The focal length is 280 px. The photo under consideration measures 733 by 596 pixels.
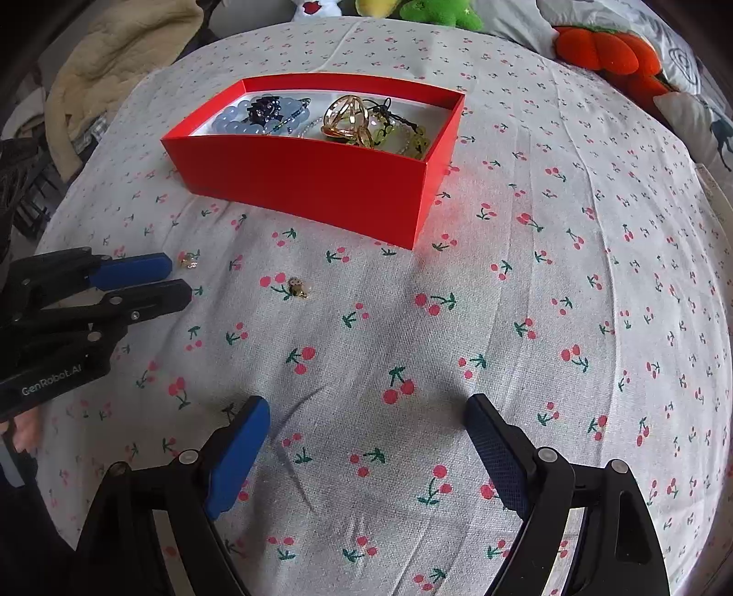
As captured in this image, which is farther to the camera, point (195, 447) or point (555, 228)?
point (555, 228)

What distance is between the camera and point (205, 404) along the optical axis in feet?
0.37

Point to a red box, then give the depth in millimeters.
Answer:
(320, 183), 121 millimeters

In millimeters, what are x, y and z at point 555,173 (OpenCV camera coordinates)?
(148, -118, 163)

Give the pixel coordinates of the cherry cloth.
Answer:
(549, 321)

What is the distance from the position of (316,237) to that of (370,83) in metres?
0.11

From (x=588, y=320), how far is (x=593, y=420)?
5.4 cm

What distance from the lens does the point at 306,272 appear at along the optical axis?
0.14m

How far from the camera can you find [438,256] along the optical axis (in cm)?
13.7

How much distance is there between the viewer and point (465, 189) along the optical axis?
157 millimetres

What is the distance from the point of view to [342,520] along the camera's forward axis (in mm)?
90

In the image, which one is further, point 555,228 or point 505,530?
point 555,228

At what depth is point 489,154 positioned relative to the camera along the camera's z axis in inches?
6.69

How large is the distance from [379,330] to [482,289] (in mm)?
54

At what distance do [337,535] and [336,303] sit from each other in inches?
4.03

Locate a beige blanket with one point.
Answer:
(114,55)

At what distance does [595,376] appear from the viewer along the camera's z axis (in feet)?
0.36

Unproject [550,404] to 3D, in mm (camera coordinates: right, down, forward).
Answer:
(85, 38, 109)

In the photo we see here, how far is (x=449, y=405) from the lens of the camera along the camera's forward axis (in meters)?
0.11
